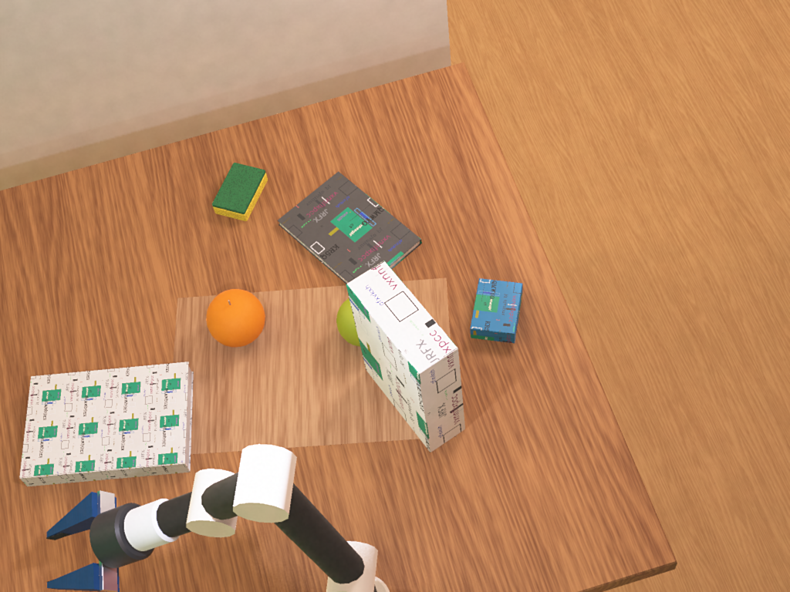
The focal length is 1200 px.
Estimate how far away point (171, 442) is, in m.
1.64
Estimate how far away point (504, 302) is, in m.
1.71
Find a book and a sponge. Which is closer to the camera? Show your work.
Book: at (108, 425), depth ≈ 165.8 cm
Sponge: at (240, 191), depth ≈ 185.3 cm
Compare the depths: 165.8 < 185.3
Closer to the camera: book
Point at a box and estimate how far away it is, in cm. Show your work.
Position in the image: (496, 311)
Endpoints: (491, 340), (501, 281)
Apparent size = √((501 − 491)² + (340 − 281)²) = 60 px
True size ≈ 9.0 cm
Depth = focal length × true size / apparent size = 1200 × 9.0 / 60 = 180.0 cm
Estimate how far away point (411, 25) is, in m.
2.06
